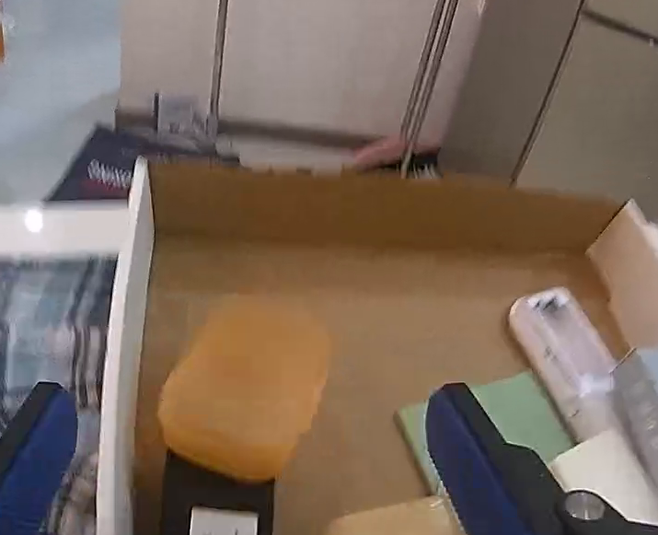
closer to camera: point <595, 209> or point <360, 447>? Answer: point <360, 447>
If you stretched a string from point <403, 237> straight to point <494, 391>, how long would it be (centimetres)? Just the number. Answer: 8.2
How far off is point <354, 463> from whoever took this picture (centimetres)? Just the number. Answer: 18.9
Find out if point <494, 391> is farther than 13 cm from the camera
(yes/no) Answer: yes
